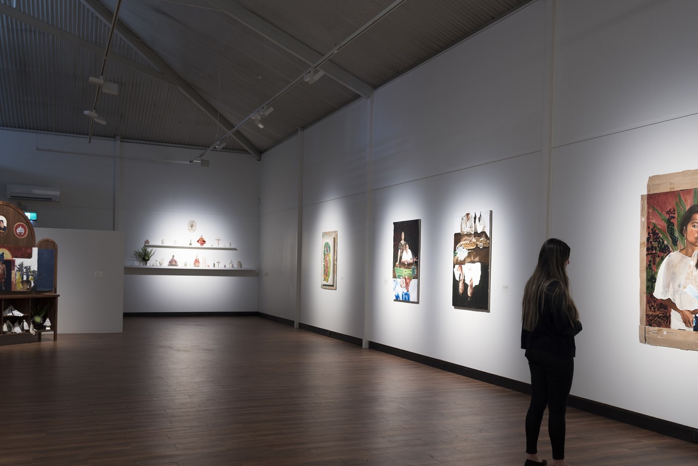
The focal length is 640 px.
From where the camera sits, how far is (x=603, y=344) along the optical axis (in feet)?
23.1

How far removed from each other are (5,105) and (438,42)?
13.1m

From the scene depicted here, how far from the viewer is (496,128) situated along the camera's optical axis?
8987mm

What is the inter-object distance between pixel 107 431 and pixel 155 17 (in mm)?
10448

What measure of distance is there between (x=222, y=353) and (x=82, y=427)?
18.3 feet

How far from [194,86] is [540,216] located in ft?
39.7

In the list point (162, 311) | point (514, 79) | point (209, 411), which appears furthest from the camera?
point (162, 311)

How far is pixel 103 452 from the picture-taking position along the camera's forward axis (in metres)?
5.27

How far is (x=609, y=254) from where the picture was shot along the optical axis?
22.9 feet

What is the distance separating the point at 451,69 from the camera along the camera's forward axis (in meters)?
10.2

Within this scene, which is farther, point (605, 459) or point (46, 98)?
point (46, 98)

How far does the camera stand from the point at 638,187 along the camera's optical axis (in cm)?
666

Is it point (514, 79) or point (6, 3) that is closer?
point (514, 79)

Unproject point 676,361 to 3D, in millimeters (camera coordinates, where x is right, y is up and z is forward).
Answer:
(3221, -1263, 6106)

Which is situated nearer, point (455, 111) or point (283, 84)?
point (455, 111)

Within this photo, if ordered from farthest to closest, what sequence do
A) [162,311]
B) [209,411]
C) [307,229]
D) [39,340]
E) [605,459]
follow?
[162,311]
[307,229]
[39,340]
[209,411]
[605,459]

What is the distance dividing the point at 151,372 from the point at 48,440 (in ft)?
12.4

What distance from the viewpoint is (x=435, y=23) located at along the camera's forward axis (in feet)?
32.9

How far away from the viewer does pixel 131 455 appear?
5229 millimetres

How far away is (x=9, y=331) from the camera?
40.9 feet

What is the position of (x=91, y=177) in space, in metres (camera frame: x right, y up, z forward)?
(-7.63, 1.64, 19.23)

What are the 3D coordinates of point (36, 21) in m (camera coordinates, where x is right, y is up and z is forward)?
(-6.92, 4.67, 14.58)

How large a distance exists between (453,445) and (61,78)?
15386 mm
